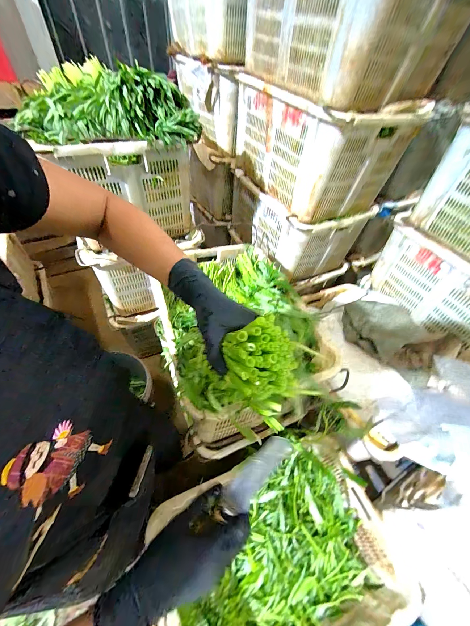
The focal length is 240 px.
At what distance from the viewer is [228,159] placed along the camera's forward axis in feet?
4.35

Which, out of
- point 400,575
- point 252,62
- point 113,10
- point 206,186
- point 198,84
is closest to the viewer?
point 400,575

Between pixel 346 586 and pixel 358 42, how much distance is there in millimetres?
1627

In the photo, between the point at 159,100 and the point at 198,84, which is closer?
the point at 159,100

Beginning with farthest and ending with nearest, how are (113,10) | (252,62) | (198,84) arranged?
1. (113,10)
2. (198,84)
3. (252,62)

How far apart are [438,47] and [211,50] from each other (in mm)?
1267

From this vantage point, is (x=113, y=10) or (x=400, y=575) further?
(x=113, y=10)

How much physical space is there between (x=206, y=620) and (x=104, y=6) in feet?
10.78

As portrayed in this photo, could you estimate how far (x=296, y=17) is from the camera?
727mm

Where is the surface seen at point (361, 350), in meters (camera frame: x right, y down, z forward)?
(0.499, 0.148, 0.968)

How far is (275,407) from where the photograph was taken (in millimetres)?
237

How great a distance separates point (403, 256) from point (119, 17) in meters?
2.52

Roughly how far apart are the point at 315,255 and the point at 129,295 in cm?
87.1

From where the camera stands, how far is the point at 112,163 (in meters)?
0.77

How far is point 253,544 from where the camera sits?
31.80 inches

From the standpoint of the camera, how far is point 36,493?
0.21 meters

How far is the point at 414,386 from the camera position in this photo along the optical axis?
3.038ft

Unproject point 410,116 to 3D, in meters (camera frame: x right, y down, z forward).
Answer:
(0.536, -0.602, 0.749)

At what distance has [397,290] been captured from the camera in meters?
1.09

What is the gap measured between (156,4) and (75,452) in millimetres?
2317

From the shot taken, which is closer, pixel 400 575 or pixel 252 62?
pixel 400 575

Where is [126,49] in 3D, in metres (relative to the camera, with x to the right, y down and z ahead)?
(-0.830, -2.013, 1.867)

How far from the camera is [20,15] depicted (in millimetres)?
1353
